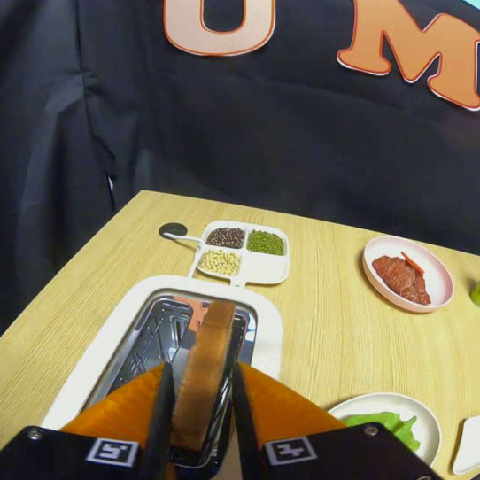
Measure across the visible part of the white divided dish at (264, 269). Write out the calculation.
Real size ~ 15.4 cm
Opposite edges: (197, 249), (290, 259)
Apparent size = sqrt((290 - 197)**2 + (259 - 249)**2) = 94 px
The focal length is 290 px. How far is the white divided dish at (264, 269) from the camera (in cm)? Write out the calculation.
Depth = focal length * real size / apparent size = 290 * 15.4 / 94 = 47.5 cm
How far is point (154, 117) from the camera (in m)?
0.73
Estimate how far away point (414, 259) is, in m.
0.47
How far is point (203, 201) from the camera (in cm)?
65.5
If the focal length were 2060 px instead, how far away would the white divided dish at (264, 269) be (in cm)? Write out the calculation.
Depth = focal length * real size / apparent size = 2060 * 15.4 / 94 = 337.5 cm
